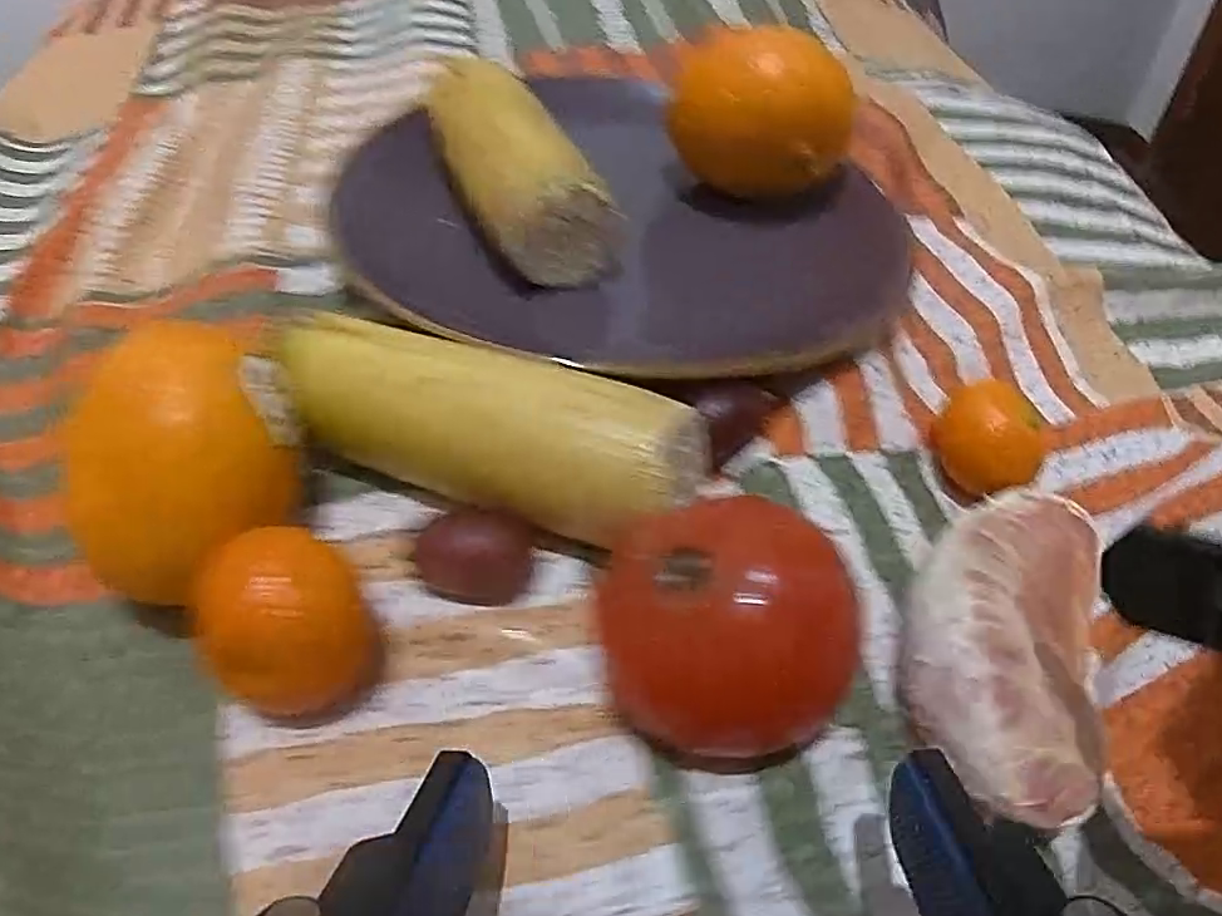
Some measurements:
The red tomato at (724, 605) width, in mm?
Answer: Around 44 millimeters.
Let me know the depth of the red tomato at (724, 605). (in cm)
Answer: Around 12.6 centimeters.
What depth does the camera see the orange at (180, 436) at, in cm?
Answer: Around 12.6 centimeters.
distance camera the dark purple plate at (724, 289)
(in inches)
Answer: Around 9.0 inches.
